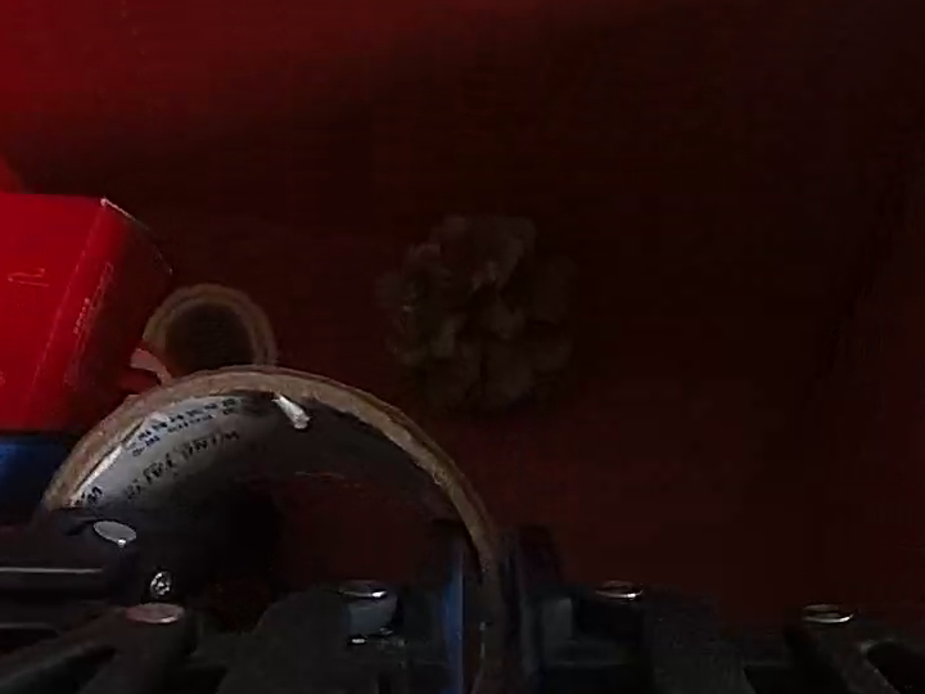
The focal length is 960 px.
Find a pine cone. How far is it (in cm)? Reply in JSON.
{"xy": [478, 312], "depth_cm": 23.6}
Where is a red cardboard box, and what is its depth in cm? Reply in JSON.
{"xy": [763, 138], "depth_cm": 19.8}
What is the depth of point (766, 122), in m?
0.192
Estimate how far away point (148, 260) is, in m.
0.277
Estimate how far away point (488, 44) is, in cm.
19.5
